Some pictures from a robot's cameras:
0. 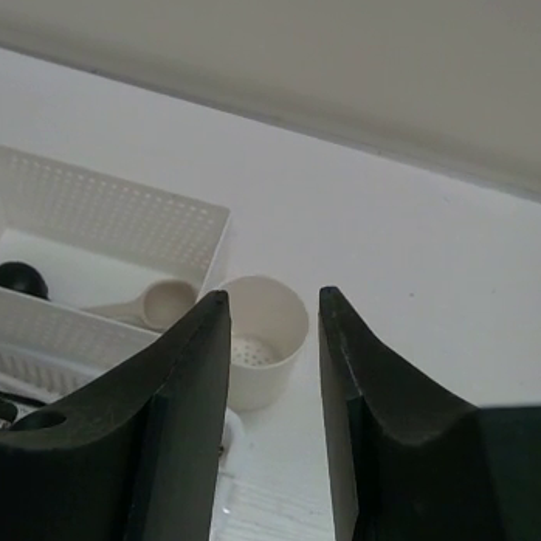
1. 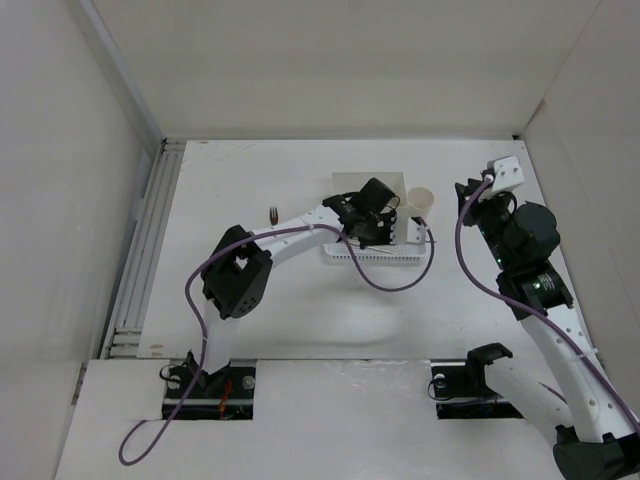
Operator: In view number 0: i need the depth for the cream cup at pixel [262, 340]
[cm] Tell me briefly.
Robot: About 50.2 cm.
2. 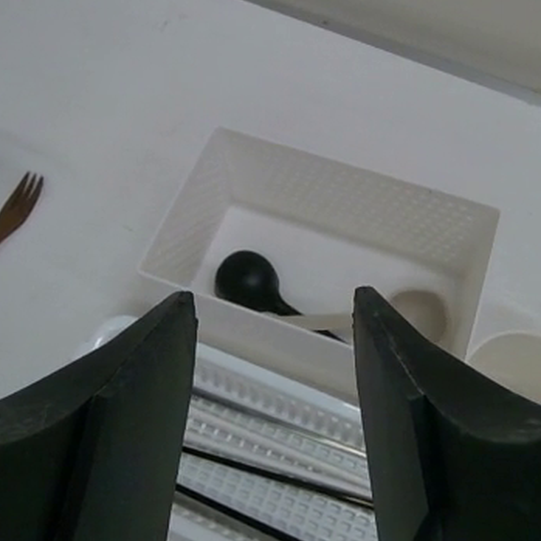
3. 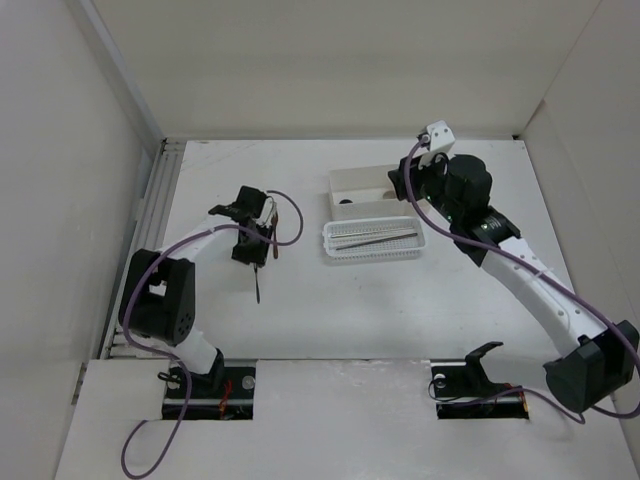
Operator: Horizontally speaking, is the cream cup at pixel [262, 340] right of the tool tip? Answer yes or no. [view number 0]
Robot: no
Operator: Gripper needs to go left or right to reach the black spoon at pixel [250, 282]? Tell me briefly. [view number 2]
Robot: Looks like left.
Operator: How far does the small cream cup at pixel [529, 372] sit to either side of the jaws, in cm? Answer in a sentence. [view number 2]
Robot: It comes to 15.1 cm to the right.
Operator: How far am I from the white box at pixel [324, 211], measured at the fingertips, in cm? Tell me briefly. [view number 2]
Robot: approx 31.7 cm
